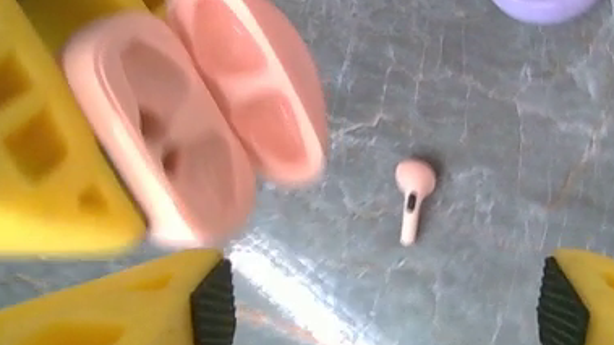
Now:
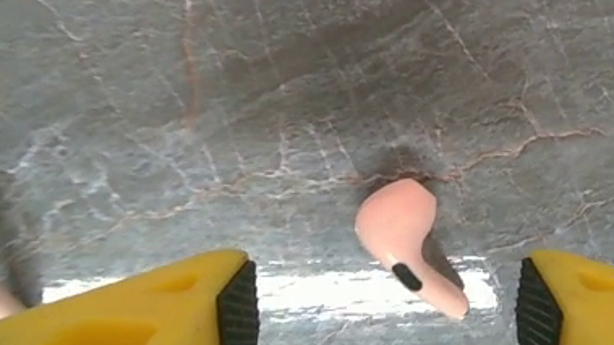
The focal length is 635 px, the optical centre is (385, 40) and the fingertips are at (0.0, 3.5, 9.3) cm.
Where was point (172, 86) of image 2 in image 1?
[551, 189]
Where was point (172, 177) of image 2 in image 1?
[521, 229]
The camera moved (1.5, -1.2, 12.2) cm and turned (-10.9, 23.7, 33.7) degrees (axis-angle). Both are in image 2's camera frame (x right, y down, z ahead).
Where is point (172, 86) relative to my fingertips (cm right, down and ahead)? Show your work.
Match in image 1: (551, 189)
Lens distortion: small
Corrected for the turn = (551, 189) rotated by (10.9, -23.7, -33.7) degrees = (315, 31)
Parallax in x = 315 - 172 = 143 px
Pixels from centre = 315 - 385 = -70 px
Depth = (focal length × move right - pixels from centre × move ahead) / parallax = (635 × 1.5 - (-70) × 12.2) / 143 = (952.5 - (-854)) / 143 = 1806.5 / 143 = 12.6 cm
Right of the camera = (x - centre x) × depth / focal length = (172 - 385) × 12.6 / 635 = -4.2 cm
Down from the camera = (y - centre y) × depth / focal length = (86 - 40) × 12.6 / 635 = 0.9 cm
Offset = (right, down, depth) - fingertips = (-4.2, 0.9, 12.6) - (0.0, 3.5, 9.3) = (-4.2, -2.6, 3.3) cm
Between the fingers? no
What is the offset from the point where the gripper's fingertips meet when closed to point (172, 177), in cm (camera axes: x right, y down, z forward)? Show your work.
Match in image 1: (521, 229)
Lens distortion: small
Corrected for the turn = (521, 229) rotated by (10.9, -23.7, -33.7) degrees = (313, 78)
Parallax in x = 313 - 172 = 141 px
Pixels from centre = 313 - 385 = -72 px
Depth = (focal length × move right - pixels from centre × move ahead) / parallax = (635 × 1.5 - (-72) × 12.2) / 141 = (952.5 - (-878.4)) / 141 = 1830.9 / 141 = 13.0 cm
Right of the camera = (x - centre x) × depth / focal length = (172 - 385) × 13.0 / 635 = -4.4 cm
Down from the camera = (y - centre y) × depth / focal length = (177 - 40) × 13.0 / 635 = 2.8 cm
Offset = (right, down, depth) - fingertips = (-4.4, 2.8, 13.0) - (0.0, 3.5, 9.3) = (-4.4, -0.7, 3.7) cm
Between the fingers? no
